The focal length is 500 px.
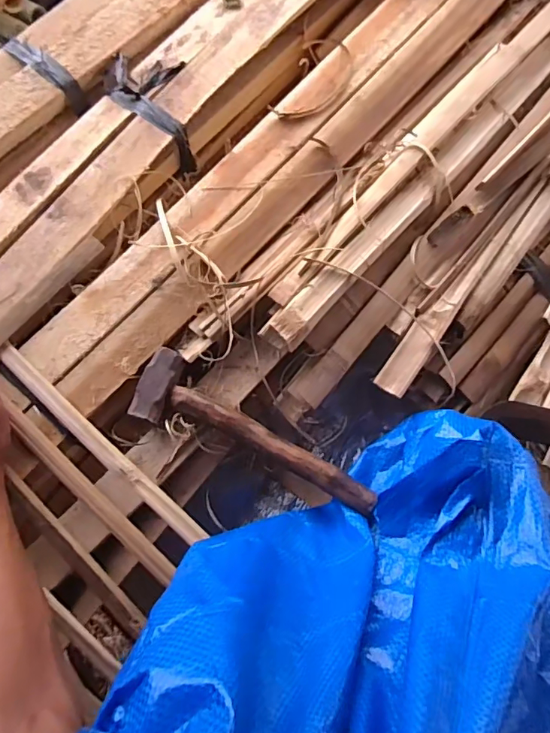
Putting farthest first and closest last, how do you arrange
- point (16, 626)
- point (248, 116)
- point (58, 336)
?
point (248, 116) → point (58, 336) → point (16, 626)

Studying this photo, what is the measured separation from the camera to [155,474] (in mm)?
527

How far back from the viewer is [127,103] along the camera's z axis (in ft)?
1.85

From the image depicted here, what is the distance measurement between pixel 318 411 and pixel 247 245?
231mm

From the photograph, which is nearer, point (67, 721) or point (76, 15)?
point (67, 721)

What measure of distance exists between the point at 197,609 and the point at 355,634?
11.6 centimetres

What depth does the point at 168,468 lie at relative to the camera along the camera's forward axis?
20.87 inches

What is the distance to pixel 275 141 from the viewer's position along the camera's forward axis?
1.838ft

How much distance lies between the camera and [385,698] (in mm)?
332

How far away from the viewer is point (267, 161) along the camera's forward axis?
55.8cm

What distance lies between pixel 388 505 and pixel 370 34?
539mm

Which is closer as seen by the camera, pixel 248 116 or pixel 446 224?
pixel 446 224

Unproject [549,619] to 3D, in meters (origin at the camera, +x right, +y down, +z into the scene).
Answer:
(0.234, 0.215, 0.422)

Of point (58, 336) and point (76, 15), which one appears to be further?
point (76, 15)

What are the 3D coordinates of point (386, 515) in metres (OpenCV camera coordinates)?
(0.106, 0.142, 0.471)

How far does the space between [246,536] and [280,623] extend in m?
0.08

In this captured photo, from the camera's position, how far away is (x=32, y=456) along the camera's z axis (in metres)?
0.51

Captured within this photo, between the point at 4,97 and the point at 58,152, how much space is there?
0.250 ft

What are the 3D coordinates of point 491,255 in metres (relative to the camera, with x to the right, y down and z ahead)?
(0.247, -0.126, 0.565)

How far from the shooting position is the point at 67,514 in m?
0.51

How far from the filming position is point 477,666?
322 mm

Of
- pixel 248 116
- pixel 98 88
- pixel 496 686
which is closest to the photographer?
pixel 496 686

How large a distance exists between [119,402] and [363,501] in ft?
0.91
